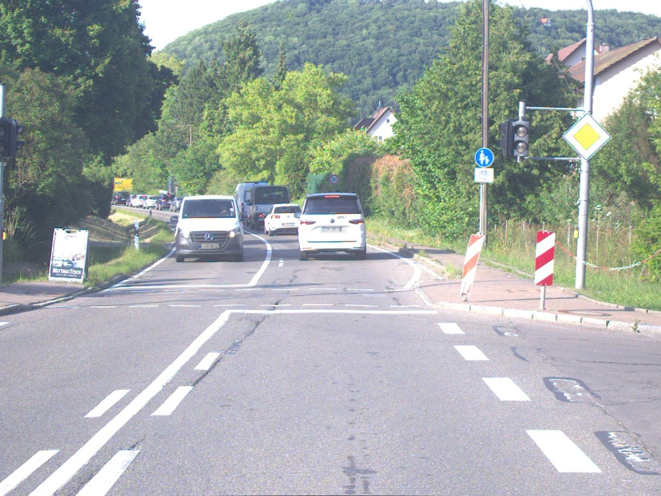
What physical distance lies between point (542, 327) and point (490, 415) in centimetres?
815

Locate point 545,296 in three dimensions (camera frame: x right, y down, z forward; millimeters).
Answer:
(3480, 786, 22952)

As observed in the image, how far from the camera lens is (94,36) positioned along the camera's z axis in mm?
63817

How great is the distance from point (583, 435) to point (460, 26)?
39.2m

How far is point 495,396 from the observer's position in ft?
38.3

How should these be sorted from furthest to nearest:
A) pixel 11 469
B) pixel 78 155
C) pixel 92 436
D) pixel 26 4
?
pixel 26 4
pixel 78 155
pixel 92 436
pixel 11 469

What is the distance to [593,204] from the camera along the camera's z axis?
125 feet

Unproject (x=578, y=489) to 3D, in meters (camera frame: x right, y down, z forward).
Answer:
(1.35, 1.30, 7.71)

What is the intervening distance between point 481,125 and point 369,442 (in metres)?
37.3

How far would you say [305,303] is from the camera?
22.5 m

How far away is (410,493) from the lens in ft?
24.9

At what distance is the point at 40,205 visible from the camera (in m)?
41.7

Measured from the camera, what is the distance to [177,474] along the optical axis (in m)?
8.18

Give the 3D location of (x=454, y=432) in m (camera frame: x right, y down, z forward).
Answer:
(0.85, 1.26, 9.69)

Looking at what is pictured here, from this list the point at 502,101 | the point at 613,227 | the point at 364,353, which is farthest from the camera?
the point at 502,101

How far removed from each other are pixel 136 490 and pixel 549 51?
130 feet

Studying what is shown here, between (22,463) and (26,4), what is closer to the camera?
(22,463)

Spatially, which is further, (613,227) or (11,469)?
(613,227)

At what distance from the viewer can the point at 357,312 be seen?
2072cm

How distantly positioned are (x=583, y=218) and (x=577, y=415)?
27967mm

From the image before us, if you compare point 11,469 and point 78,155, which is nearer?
point 11,469

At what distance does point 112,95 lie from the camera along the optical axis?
6404 centimetres

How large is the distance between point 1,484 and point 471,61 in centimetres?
4043
